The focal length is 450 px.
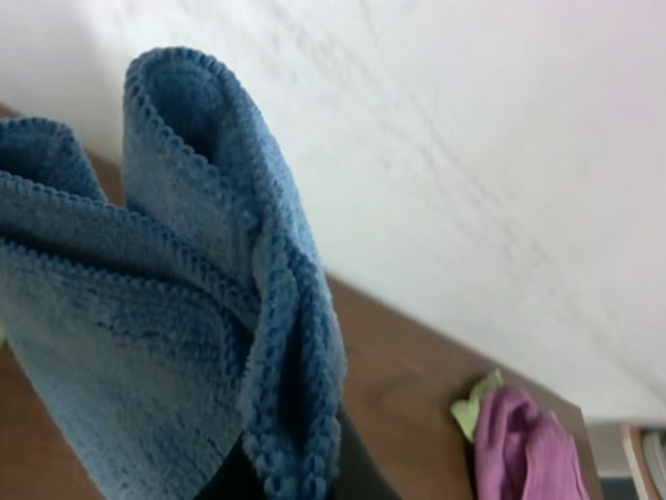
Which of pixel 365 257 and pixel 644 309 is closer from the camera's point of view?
pixel 365 257

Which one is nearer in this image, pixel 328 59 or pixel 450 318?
pixel 328 59

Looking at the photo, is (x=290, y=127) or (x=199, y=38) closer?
(x=199, y=38)

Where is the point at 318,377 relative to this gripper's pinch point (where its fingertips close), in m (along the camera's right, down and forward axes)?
(0.006, -0.012, -0.018)

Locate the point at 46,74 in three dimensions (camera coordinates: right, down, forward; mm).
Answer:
(-183, -112, 272)

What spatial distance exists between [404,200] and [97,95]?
259mm

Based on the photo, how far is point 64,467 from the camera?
0.223 meters

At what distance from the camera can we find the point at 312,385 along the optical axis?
2.96 inches

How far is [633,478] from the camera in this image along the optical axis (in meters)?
1.128

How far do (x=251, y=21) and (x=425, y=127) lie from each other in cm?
14.7

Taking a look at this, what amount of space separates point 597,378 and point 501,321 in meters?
0.360

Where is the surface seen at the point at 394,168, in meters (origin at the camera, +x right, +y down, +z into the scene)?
(0.050, -0.067, 0.376)

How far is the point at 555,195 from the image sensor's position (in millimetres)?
423

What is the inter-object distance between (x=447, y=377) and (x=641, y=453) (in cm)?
92.7

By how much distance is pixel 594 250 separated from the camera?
502mm

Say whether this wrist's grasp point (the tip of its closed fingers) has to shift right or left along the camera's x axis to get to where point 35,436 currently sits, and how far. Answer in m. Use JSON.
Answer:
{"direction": "left", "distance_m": 0.144}

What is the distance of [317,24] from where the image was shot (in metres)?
0.270

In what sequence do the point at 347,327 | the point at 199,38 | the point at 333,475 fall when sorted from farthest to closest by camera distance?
the point at 347,327 → the point at 199,38 → the point at 333,475

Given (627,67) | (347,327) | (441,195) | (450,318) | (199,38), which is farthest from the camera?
(450,318)

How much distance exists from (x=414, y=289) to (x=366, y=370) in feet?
0.416

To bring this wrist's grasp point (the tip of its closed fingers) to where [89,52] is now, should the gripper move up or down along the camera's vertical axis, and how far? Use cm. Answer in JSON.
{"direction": "up", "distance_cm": 15.8}

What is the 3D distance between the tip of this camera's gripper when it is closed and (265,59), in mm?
249

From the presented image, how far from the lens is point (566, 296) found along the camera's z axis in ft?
1.913

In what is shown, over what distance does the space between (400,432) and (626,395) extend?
723mm

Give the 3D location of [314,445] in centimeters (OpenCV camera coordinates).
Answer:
(-0.3, 2.9, 6.6)

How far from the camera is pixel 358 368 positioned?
0.441 m

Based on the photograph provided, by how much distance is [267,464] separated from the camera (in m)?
0.061
